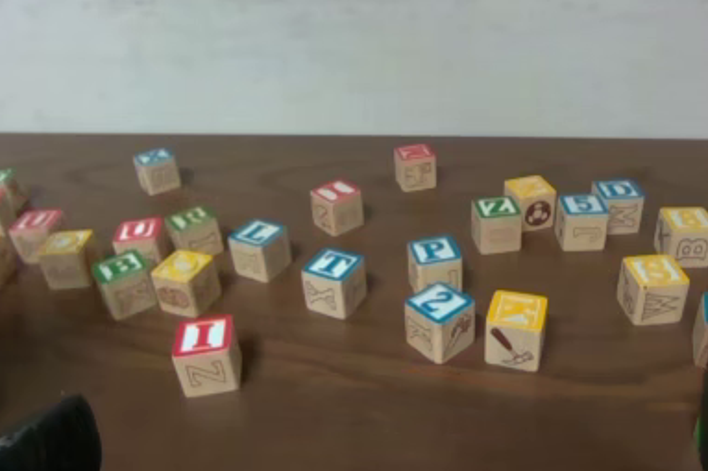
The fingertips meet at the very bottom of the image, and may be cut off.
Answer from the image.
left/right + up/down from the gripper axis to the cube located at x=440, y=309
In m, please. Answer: 0.024 m to the right and 0.108 m down
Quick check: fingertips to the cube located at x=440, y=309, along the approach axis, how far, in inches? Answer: 8.5 in
